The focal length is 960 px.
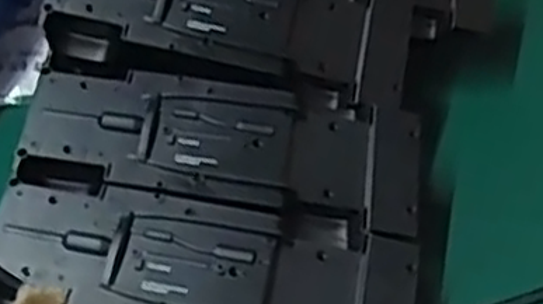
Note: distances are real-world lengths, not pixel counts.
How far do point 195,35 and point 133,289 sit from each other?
14.7 centimetres

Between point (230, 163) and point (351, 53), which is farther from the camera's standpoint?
point (351, 53)

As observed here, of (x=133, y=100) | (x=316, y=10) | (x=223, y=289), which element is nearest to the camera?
(x=223, y=289)

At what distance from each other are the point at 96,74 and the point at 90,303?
139 millimetres

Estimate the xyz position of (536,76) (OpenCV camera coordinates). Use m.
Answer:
(0.160, -0.046, 0.593)

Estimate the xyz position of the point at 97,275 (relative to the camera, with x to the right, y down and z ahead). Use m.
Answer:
(-0.077, 0.055, 0.422)

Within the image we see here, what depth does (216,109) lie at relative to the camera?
481 millimetres

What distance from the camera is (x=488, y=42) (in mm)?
579

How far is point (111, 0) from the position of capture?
19.71 inches

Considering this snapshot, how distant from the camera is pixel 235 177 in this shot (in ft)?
1.510

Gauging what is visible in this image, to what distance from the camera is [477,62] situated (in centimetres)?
58.1

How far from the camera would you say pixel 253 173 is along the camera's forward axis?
1.523 feet

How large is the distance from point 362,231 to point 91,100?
5.84 inches

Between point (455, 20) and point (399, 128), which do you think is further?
point (455, 20)

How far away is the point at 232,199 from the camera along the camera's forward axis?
17.86 inches

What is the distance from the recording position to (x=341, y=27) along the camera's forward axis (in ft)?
1.728

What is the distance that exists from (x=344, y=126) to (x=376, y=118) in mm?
17

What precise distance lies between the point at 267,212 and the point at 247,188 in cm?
1.7

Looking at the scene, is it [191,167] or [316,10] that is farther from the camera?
[316,10]

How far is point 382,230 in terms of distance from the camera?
45.9 cm

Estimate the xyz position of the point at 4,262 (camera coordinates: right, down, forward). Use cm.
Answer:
(-11.8, 4.9, 42.3)

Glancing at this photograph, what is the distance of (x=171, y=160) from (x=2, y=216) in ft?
0.274

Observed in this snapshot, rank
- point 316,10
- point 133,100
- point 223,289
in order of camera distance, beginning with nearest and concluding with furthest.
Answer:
point 223,289 → point 133,100 → point 316,10
